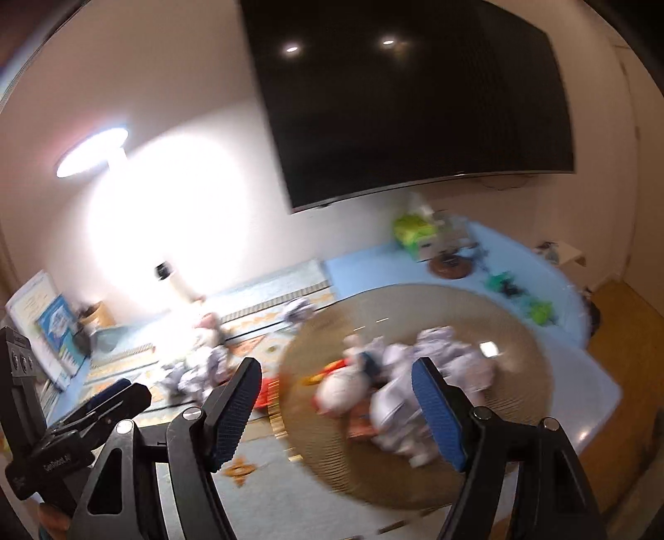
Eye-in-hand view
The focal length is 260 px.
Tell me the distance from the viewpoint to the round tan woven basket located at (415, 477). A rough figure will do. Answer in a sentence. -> The round tan woven basket located at (415, 477) appears at a camera distance of 175 mm.
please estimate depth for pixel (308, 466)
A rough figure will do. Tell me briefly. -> The distance from the camera to pixel (308, 466) is 162 mm.
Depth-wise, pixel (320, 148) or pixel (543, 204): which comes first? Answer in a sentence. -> Out of pixel (320, 148) and pixel (543, 204), closest to the camera is pixel (320, 148).
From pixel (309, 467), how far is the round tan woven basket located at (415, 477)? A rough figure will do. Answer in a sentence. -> Taking depth into account, pixel (309, 467) and the round tan woven basket located at (415, 477) are 96 mm apart.
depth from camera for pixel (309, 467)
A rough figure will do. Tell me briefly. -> Pixel (309, 467) lies at roughly 161 mm from the camera.
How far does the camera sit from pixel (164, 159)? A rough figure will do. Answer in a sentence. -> By my estimate, pixel (164, 159) is 400 mm from the camera.
